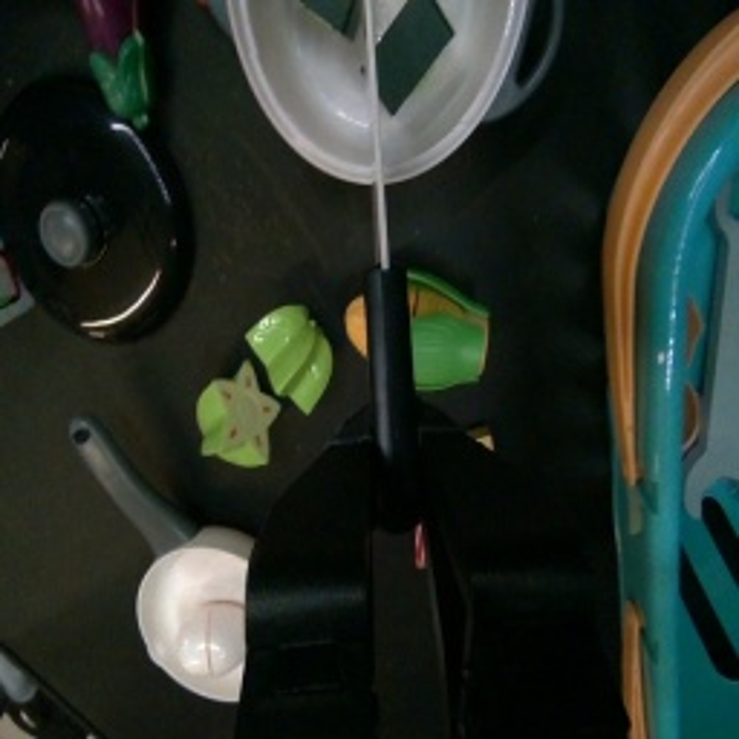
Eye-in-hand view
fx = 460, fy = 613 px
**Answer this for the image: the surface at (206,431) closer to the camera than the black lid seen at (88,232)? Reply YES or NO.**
NO.

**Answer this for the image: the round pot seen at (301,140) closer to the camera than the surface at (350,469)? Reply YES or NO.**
NO.

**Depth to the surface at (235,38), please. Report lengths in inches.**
Approx. 7.2 in.

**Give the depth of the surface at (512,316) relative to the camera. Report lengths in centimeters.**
Approx. 26.9 cm.

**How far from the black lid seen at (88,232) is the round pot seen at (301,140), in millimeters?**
Approx. 132 mm.

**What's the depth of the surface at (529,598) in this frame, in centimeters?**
Approx. 7.1 cm.

